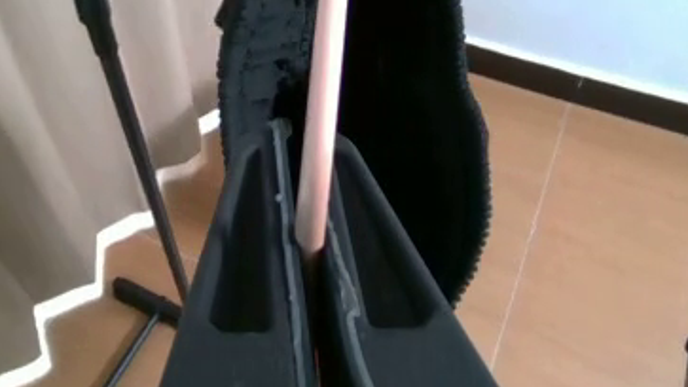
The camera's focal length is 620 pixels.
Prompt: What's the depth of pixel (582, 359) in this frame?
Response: I'd estimate 1.24 m.

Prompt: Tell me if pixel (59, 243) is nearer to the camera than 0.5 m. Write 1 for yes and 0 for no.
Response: 0

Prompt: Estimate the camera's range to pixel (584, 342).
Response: It's roughly 1.26 m from the lens.

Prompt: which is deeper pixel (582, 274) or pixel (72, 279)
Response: The more distant is pixel (582, 274).

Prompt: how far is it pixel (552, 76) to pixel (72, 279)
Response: Around 1.20 m.

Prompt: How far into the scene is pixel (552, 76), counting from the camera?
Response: Maybe 1.57 m.

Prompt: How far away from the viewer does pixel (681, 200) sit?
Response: 1.47 m from the camera.

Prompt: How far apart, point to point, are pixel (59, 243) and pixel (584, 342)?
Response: I'd say 1.00 m.

